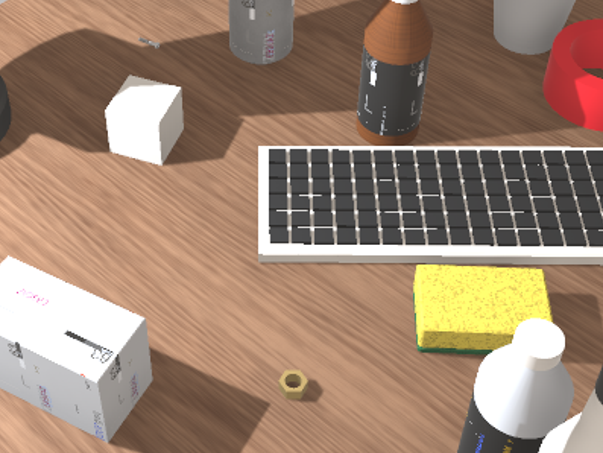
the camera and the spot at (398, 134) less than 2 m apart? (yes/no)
Yes
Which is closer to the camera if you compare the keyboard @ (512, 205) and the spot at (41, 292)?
spot at (41, 292)
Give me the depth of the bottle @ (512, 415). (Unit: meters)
0.708
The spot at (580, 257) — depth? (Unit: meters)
0.935
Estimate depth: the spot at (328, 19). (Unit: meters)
1.157
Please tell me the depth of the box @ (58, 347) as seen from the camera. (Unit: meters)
0.771
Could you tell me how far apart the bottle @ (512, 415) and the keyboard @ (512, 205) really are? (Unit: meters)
0.295
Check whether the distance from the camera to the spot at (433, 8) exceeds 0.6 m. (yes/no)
Yes
